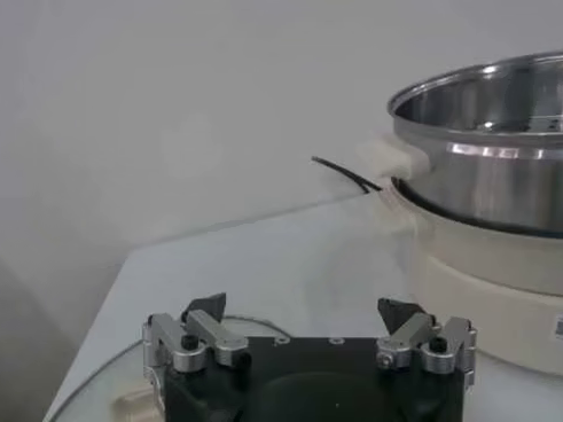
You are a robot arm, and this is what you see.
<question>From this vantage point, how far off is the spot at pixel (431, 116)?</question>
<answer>43.4 cm</answer>
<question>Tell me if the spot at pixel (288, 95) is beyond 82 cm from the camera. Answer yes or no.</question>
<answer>No</answer>
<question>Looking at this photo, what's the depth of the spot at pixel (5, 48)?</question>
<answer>54.6 cm</answer>
